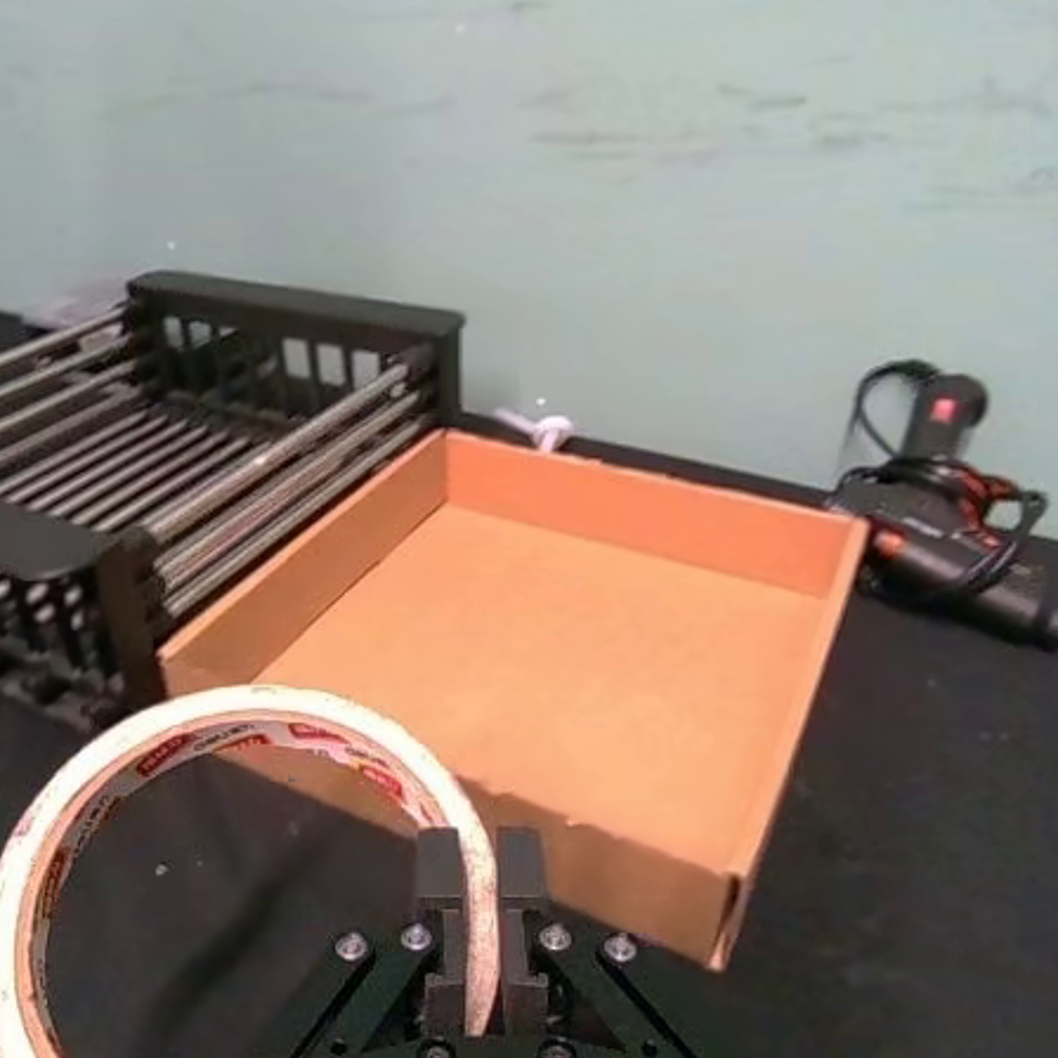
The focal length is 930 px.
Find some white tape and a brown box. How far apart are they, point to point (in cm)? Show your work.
White tape: at (194, 726), depth ~ 18.9 cm
Brown box: at (598, 636), depth ~ 37.7 cm
Difference in the image plane ~ 11.3 cm
Depth difference = 37.7 - 18.9 = 18.8 cm
Total distance = sqrt(difference in the image plane**2 + depth difference**2) = sqrt(11.3**2 + 18.8**2) = 21.9 cm
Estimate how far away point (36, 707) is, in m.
0.35
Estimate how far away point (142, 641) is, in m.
0.31
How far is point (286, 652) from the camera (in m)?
0.38
